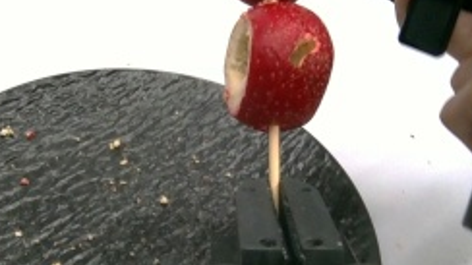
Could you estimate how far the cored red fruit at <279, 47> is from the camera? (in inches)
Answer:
3.5 inches
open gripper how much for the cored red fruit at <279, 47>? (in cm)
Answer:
2.5 centimetres
